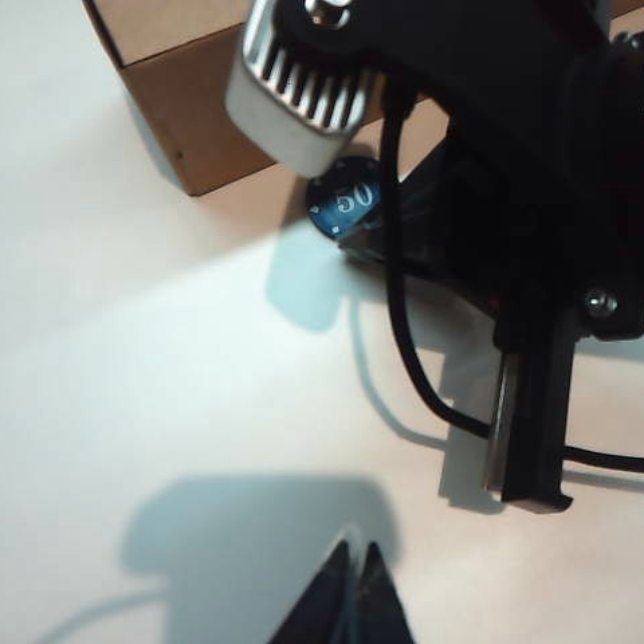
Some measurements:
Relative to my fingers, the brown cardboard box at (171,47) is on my left.
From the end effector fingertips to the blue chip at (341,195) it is 7 in.
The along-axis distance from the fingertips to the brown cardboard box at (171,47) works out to 5 in.
